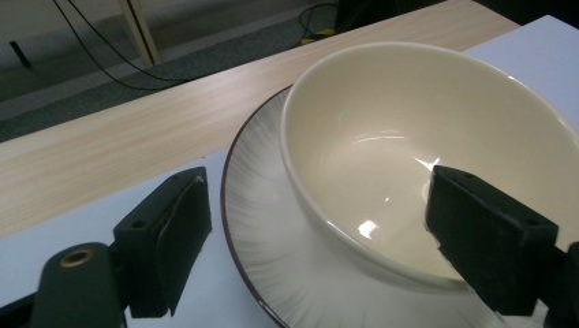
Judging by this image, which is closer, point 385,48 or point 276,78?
point 385,48

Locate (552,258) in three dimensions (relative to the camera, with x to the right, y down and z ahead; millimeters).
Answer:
(56, 20, 63)

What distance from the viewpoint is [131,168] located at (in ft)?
0.722

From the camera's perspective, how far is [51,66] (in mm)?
1313

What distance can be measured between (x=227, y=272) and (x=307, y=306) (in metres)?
0.048

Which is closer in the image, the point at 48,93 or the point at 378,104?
the point at 378,104

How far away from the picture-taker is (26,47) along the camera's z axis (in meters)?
1.297

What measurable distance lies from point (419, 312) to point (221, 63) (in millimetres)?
1379

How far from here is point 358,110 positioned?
173mm

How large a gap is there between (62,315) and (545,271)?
9.2 centimetres

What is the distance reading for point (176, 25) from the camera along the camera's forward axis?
1486mm

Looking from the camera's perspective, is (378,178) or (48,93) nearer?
(378,178)

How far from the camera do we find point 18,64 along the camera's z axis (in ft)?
4.287

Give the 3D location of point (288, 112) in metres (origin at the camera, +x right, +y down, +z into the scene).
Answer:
(0.000, -0.022, 0.128)

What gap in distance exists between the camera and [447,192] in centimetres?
8.7

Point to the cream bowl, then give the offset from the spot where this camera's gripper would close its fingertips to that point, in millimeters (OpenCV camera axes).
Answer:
[439,152], offset (80, -15, 63)

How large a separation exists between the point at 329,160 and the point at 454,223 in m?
0.106

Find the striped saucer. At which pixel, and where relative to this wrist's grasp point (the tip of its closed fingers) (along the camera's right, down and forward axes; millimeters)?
[273,226], offset (-18, 27, 50)

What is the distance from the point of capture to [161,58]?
1.356 metres
